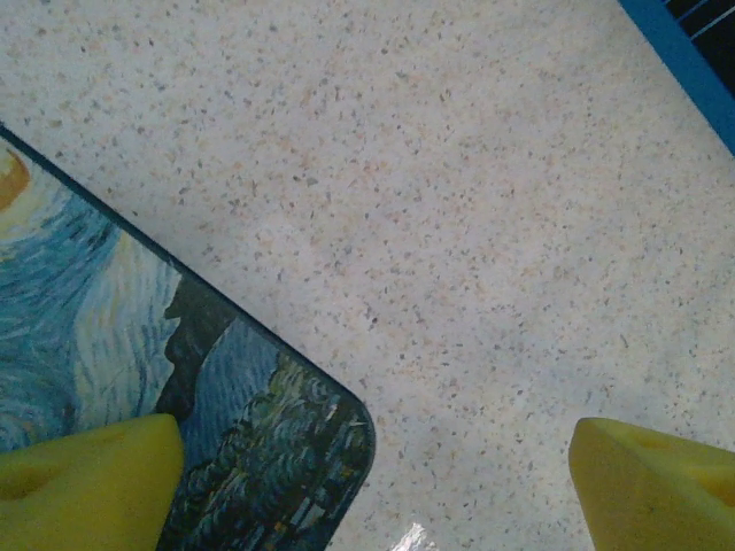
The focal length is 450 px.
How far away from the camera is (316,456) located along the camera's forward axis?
10.5 cm

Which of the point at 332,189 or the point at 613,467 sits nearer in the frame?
the point at 613,467

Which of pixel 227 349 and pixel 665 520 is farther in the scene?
pixel 227 349

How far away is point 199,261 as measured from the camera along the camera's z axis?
0.586 feet

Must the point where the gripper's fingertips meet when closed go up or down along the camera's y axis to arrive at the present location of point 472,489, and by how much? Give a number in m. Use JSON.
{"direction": "down", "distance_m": 0.061}

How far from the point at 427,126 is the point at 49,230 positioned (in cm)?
18.6

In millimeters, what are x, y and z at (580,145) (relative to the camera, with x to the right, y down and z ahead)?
(133, -81, 276)

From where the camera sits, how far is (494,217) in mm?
238

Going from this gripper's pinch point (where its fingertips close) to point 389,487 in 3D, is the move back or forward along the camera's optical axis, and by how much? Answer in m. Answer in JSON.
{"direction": "forward", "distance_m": 0.091}

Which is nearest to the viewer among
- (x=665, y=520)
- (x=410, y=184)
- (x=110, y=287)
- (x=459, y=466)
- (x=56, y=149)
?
(x=665, y=520)

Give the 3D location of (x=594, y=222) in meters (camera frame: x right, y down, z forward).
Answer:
(0.135, -0.031, 0.265)

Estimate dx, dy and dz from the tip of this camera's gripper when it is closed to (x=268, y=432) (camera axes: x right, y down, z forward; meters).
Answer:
(-0.024, 0.002, 0.010)

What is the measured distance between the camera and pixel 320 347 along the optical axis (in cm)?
18.8

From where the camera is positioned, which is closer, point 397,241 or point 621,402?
point 397,241

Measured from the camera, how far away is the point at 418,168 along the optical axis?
22.8 cm

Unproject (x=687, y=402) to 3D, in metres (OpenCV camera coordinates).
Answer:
(0.186, 0.074, 0.257)

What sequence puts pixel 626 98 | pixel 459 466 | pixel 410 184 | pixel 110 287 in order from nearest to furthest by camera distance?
pixel 110 287
pixel 459 466
pixel 410 184
pixel 626 98

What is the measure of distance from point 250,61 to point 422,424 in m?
0.184

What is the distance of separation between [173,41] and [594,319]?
0.253 metres

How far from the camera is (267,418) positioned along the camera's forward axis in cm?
10.3

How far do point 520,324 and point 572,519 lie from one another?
0.095 metres

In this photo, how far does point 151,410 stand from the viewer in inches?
3.75

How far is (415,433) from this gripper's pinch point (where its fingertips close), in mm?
109

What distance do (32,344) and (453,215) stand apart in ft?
0.602

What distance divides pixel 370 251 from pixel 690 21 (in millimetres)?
364

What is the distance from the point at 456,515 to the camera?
19.2 centimetres

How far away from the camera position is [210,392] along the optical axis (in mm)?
100
